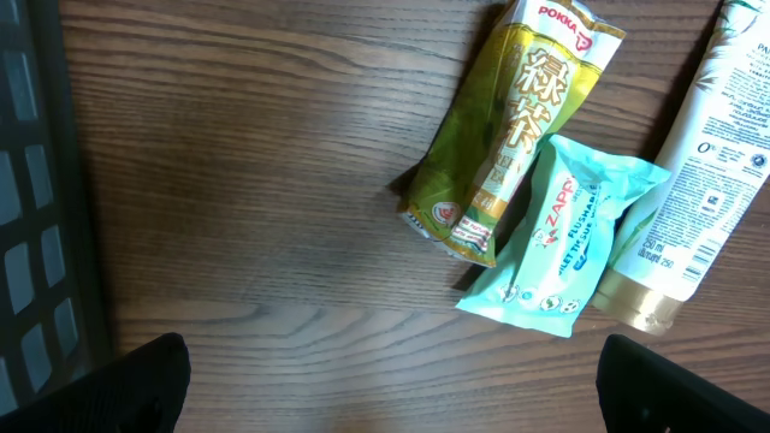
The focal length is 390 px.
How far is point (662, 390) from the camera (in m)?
0.068
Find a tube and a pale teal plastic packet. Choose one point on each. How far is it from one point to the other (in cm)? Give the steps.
Tube: at (682, 218), depth ≈ 21.6 cm
Pale teal plastic packet: at (531, 294), depth ≈ 23.2 cm
Offset across the image ≈ 9.1 cm
Depth offset = 23.2 - 21.6 = 1.6 cm
Distance = √(offset across the image² + depth offset²) = √(9.1² + 1.6²) = 9.2 cm
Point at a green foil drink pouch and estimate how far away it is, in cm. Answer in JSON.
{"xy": [549, 48], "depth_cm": 17.2}
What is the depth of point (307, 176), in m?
0.228
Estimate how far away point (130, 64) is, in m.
0.202
